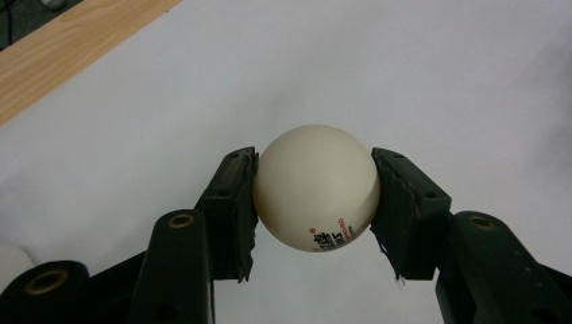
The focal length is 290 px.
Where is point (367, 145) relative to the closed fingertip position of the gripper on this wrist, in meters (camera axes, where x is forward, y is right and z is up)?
(0.142, 0.061, 0.022)

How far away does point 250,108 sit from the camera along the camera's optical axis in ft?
0.867

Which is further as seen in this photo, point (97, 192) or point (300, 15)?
point (300, 15)

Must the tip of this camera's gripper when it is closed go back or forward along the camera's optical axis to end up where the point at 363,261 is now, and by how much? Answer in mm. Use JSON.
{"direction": "forward", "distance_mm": 112}

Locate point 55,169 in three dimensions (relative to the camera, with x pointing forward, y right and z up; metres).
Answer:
(0.243, -0.192, -0.006)

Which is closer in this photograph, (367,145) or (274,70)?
(367,145)

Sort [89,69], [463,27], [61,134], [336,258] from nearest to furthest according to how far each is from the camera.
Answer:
[336,258] → [61,134] → [89,69] → [463,27]

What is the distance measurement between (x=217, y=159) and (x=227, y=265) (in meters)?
0.177

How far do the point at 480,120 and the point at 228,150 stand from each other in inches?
9.02

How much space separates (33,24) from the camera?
1107 millimetres

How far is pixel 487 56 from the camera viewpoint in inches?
11.34

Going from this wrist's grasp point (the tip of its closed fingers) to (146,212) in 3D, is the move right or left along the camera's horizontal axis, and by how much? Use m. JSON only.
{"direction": "left", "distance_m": 0.121}

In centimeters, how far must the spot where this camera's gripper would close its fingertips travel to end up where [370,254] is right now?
14.2

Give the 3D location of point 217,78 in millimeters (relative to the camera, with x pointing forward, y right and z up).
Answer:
(273, -64, 78)

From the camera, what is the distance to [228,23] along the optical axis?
0.293m

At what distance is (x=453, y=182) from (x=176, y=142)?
9.43 inches

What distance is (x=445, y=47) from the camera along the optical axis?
0.290 metres

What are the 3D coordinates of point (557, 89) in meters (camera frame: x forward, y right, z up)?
(0.278, 0.259, 0.069)

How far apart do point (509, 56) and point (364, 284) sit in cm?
26.5

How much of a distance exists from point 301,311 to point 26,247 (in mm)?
214

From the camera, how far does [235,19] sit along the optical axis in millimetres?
295

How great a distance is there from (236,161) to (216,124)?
173 millimetres

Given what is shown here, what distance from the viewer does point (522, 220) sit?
23.8 cm

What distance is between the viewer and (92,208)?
0.233 metres

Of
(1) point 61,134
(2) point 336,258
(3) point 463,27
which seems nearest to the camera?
(2) point 336,258

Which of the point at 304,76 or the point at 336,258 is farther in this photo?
the point at 304,76

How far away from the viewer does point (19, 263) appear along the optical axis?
0.688ft
